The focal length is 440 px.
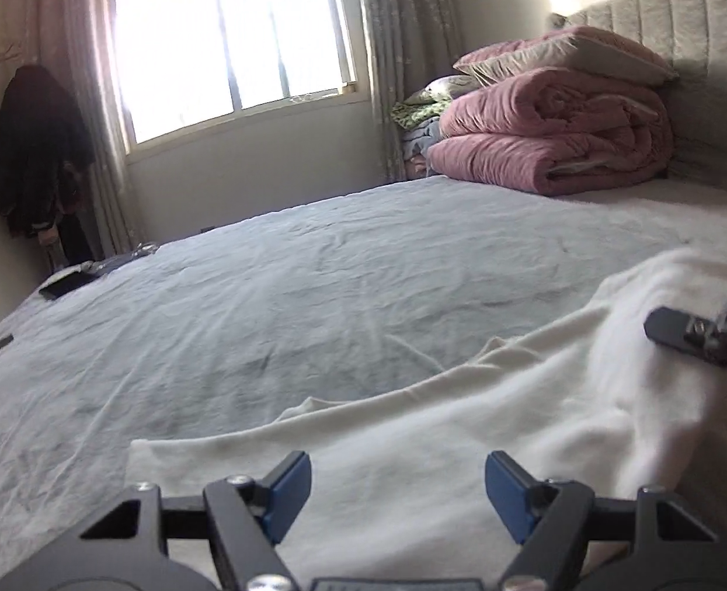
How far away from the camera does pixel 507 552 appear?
0.472ft

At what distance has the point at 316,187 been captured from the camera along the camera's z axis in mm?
2457

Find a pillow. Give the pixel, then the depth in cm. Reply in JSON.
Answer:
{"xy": [567, 54], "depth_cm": 85.9}

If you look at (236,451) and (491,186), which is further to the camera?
(491,186)

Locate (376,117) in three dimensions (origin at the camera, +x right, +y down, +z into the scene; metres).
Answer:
(0.057, -0.987, 2.269)

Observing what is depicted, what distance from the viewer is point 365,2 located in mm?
2063

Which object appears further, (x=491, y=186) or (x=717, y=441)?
(x=491, y=186)

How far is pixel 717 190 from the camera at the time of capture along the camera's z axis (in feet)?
2.480

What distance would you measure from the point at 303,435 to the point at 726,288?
24.2 cm

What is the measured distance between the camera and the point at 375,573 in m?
0.144

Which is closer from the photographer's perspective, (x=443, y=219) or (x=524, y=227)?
(x=524, y=227)

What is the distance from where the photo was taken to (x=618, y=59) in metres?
0.835

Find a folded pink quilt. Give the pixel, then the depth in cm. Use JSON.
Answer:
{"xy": [554, 139], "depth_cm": 90.4}

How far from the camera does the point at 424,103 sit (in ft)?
6.787

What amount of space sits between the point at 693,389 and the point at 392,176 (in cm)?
229.5

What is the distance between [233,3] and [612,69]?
7.572ft

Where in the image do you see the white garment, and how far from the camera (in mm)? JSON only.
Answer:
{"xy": [461, 424], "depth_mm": 219}

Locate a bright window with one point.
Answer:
[227, 33]

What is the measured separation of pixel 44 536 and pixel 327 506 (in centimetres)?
20.2

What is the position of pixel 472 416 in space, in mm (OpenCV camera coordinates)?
(59, 64, 223)

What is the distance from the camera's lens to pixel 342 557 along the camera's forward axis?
15.4 centimetres
